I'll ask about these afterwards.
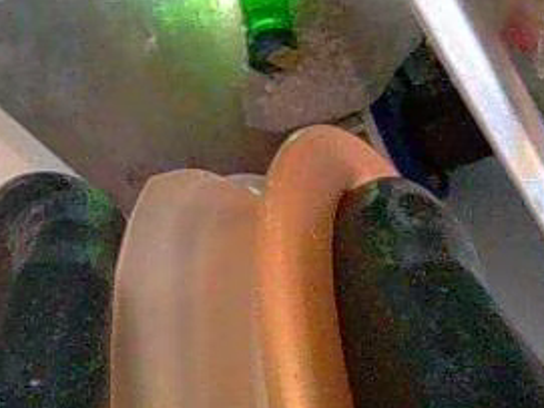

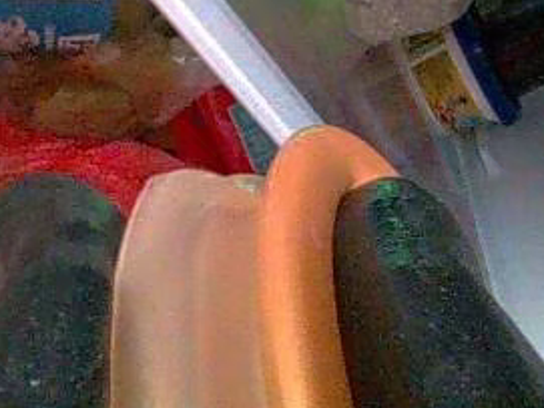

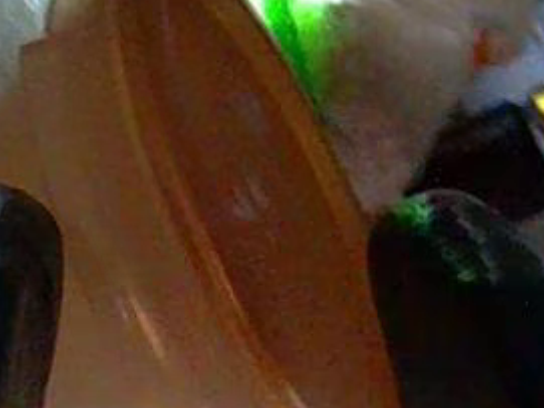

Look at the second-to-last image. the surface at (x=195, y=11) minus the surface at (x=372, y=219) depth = 0.202 m
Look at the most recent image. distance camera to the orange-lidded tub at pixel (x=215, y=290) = 0.128 m
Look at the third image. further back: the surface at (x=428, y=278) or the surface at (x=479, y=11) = the surface at (x=479, y=11)
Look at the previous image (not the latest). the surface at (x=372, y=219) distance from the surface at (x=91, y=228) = 0.030 m
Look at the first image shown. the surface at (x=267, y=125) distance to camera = 0.502 m
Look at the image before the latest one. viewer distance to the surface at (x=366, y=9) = 0.527 m
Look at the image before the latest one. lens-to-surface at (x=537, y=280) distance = 0.574 m
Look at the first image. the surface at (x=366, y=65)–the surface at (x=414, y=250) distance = 0.434 m
